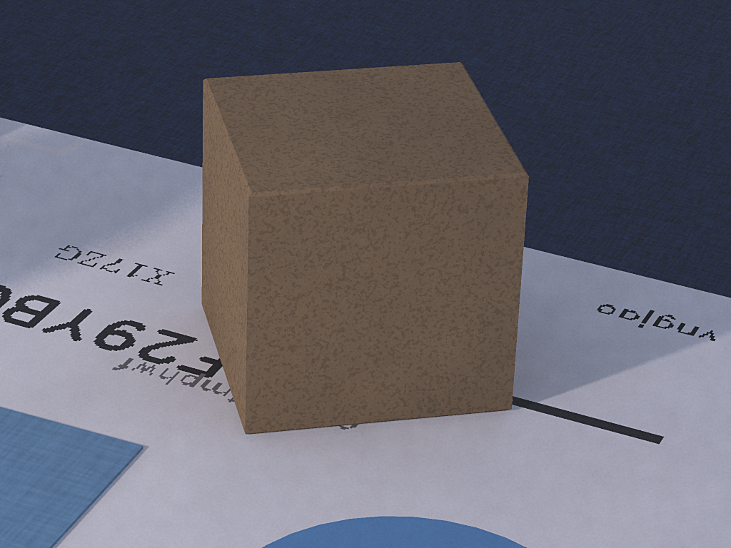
Ranking the surface at x=485, y=83 and the surface at x=466, y=113 by distance from the camera, which comes out farther? the surface at x=485, y=83
whether the box at x=360, y=245 is farther from the viewer than the surface at x=217, y=18 no
Tell me how far into the scene the surface at x=470, y=533 sits, measured from the camera. 0.46 m
For the log: distance between the surface at x=485, y=83 and the box at x=360, y=245? 2.11 m
